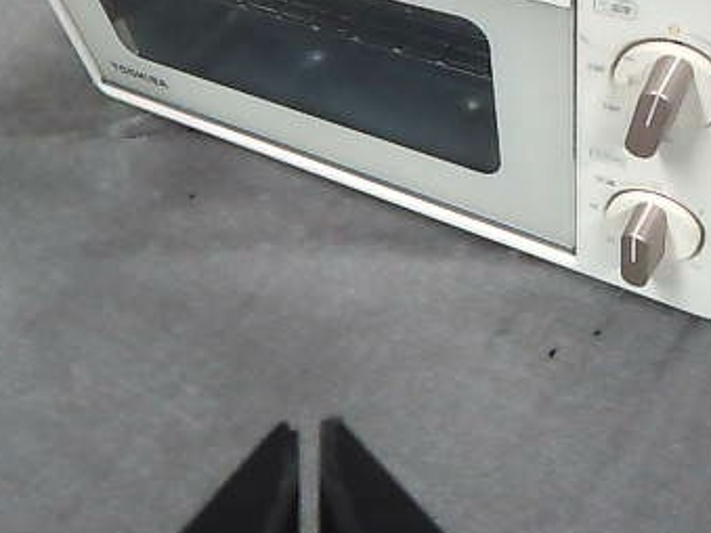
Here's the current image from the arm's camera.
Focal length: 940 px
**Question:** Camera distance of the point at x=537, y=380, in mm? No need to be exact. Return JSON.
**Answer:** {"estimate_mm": 425}

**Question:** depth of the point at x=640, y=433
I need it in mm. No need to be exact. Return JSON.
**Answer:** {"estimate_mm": 404}

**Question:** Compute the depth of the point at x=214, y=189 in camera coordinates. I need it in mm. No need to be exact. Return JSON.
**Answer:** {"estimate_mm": 522}

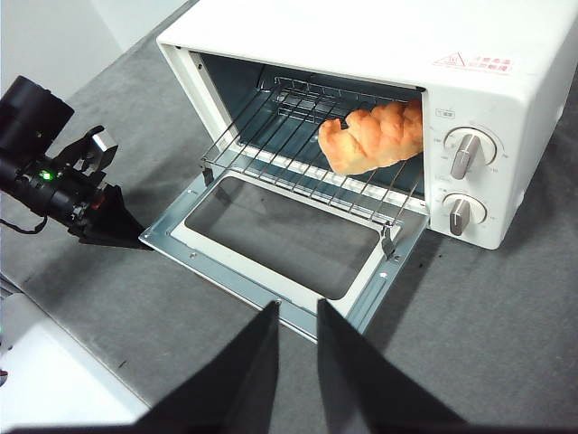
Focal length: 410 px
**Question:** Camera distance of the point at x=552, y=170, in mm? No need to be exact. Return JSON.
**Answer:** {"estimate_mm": 444}

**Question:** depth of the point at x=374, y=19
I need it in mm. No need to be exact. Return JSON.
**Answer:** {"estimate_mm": 335}

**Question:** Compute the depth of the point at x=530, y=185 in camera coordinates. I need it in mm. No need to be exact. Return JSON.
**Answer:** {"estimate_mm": 440}

